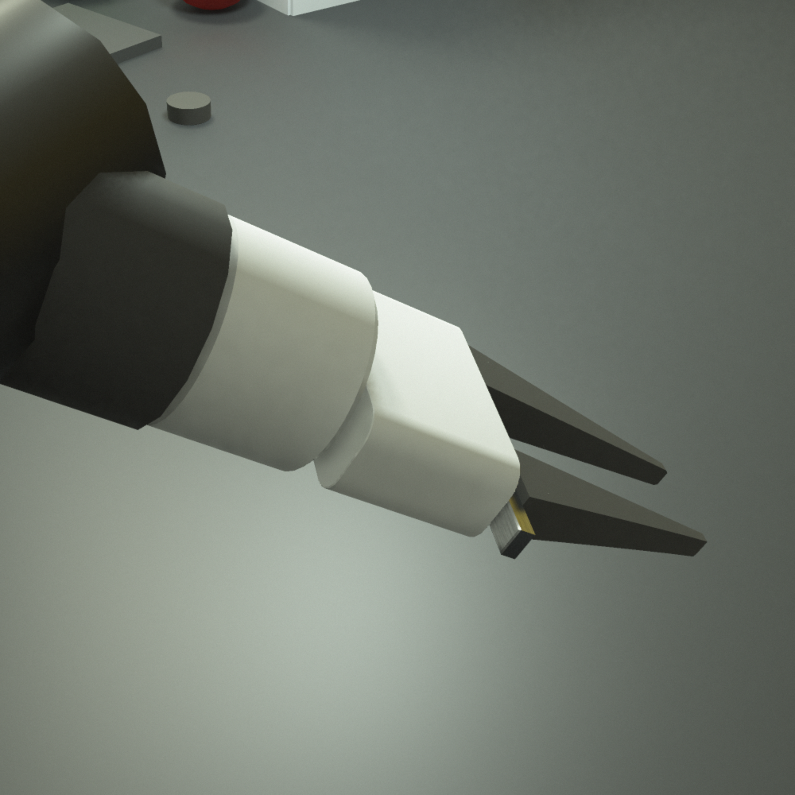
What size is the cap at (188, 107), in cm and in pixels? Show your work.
Actual span ≈ 3.0 cm
Endpoints: (167, 109), (209, 107)
Span in pixels = sqrt((209 - 167)^2 + (109 - 107)^2) = 42 px
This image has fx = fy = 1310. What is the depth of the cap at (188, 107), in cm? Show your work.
Depth = focal length * actual span / span in pixels = 1310 * 3.0 / 42 = 93.6 cm
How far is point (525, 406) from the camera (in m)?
0.429
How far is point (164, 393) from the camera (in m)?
0.335
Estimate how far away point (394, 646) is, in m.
0.522
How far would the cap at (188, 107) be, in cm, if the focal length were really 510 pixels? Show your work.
Depth = focal length * actual span / span in pixels = 510 * 3.0 / 42 = 36.4 cm
